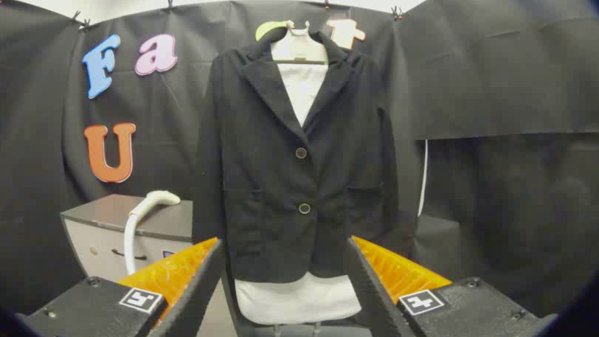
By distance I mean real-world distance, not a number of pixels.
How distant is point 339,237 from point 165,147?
796 mm

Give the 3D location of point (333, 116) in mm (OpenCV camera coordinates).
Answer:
(72, -125, 493)

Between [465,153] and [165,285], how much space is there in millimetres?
1000

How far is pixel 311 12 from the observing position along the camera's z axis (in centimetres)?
92.9

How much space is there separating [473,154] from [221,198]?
867 millimetres

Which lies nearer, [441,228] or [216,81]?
[216,81]

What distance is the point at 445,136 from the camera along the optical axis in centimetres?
80.6

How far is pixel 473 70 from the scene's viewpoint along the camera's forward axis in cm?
60.3

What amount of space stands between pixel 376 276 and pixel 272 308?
50.0 centimetres

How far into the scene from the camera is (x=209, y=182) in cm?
45.3

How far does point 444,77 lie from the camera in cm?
76.6

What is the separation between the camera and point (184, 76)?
2.765 ft

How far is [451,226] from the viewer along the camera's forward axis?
84.2cm

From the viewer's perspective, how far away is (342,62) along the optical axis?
0.487 m

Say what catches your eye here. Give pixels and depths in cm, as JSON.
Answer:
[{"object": "hanging jacket", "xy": [295, 168], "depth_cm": 47.5}, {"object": "white form", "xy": [299, 297], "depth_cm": 47.4}]

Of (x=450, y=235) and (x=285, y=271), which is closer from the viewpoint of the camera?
(x=285, y=271)

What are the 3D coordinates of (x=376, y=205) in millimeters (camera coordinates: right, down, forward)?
(166, 93, 489)

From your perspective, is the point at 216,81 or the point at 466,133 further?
the point at 466,133
